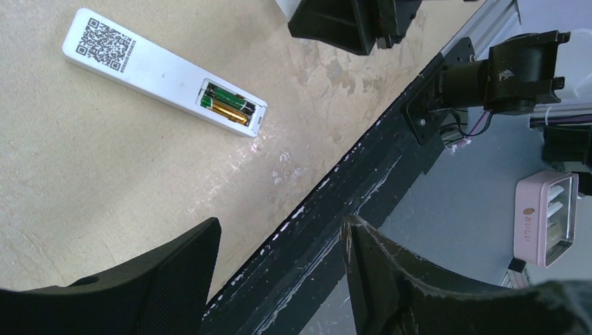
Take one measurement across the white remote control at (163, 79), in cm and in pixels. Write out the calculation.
Real span: about 3.6 cm
Edge pixels: (155, 97), (175, 55)
Apparent span = sqrt((175 - 155)^2 + (97 - 55)^2) = 47 px
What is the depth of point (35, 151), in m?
0.201
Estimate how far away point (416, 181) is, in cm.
43.8
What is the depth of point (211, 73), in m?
0.263
